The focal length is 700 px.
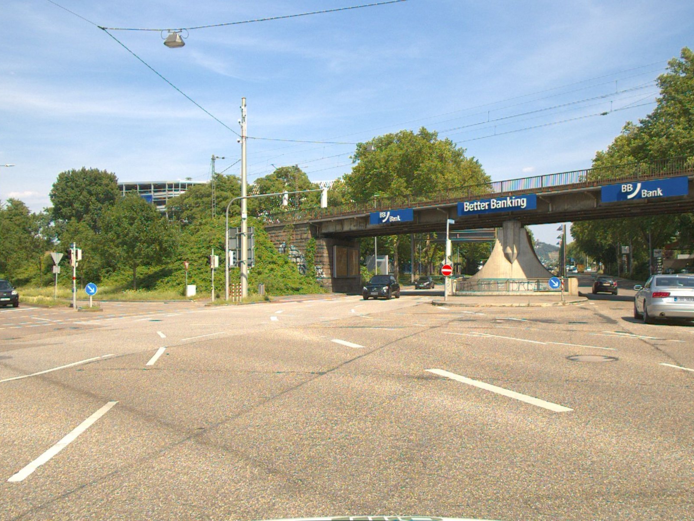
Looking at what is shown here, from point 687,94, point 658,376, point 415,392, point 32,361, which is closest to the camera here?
point 415,392

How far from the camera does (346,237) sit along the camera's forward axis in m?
73.1

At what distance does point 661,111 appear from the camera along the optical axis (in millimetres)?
72862

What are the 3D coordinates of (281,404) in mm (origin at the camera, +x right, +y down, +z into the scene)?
(-679, 1425, 7278)

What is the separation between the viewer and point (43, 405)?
25.4ft

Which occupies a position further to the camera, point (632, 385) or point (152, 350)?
point (152, 350)

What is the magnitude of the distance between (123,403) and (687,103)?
247 feet

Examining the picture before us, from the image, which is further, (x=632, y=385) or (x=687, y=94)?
(x=687, y=94)

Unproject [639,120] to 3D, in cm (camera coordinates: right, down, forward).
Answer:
(3214, -1467, 7667)

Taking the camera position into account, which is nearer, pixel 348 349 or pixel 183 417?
pixel 183 417

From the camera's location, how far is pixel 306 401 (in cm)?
742

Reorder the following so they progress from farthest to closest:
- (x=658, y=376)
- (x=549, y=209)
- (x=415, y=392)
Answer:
(x=549, y=209) → (x=658, y=376) → (x=415, y=392)

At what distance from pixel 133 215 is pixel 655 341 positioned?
176 ft

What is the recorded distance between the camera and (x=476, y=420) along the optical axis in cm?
650

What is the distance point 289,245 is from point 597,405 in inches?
2340

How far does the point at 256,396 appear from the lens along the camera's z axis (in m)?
7.86

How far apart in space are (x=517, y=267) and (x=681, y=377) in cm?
3867

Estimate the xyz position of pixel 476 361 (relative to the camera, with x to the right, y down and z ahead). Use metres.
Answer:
(1.90, 1.40, 10.26)

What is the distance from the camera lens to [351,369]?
9553 mm

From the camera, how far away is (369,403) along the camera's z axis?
7255 mm

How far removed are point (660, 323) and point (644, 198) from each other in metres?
22.0

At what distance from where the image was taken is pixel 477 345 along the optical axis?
39.7ft

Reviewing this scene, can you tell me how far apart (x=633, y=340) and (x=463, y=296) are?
2687cm
